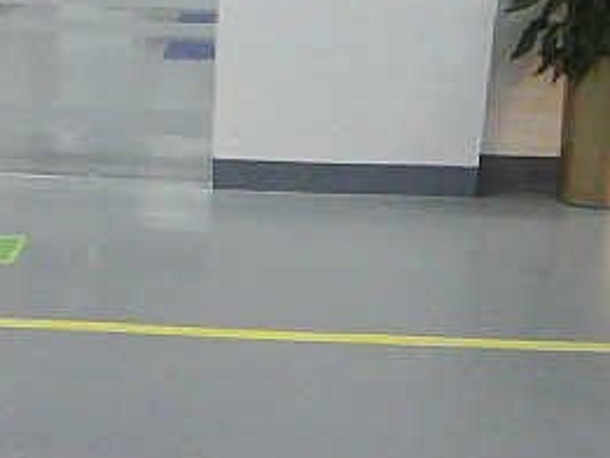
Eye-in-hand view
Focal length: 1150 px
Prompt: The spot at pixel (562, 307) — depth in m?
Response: 3.07

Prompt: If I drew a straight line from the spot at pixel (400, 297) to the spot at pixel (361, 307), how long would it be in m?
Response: 0.15

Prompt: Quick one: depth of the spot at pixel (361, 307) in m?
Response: 2.96

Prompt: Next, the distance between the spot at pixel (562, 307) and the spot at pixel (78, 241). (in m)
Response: 1.36

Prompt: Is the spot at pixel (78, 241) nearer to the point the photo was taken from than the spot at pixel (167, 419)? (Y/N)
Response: N

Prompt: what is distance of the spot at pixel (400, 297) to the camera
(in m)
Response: 3.06

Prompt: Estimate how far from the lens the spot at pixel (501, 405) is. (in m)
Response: 2.45

